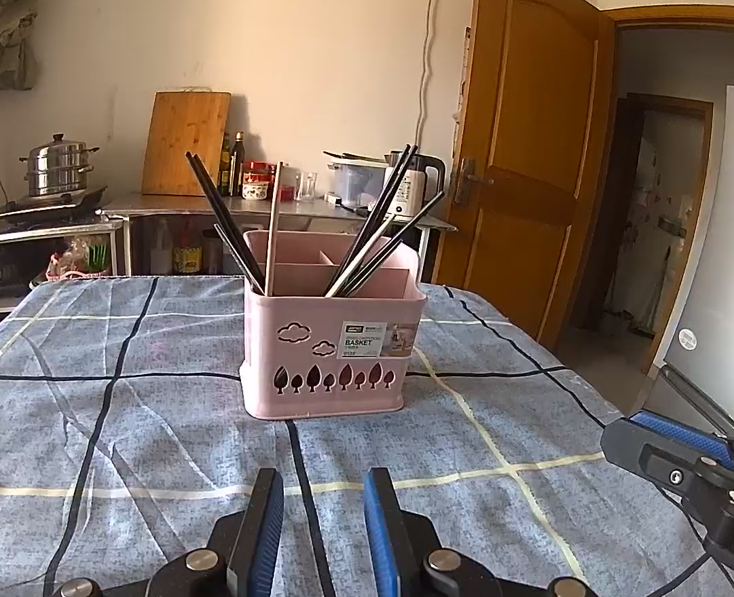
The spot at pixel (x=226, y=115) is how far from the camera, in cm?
approx. 148.3 cm
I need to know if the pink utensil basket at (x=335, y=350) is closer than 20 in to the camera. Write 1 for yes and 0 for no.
1
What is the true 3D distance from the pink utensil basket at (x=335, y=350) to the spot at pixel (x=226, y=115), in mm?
approx. 1477 mm
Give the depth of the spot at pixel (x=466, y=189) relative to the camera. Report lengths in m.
approx. 1.564 m
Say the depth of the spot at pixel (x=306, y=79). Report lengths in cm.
approx. 157.6 cm
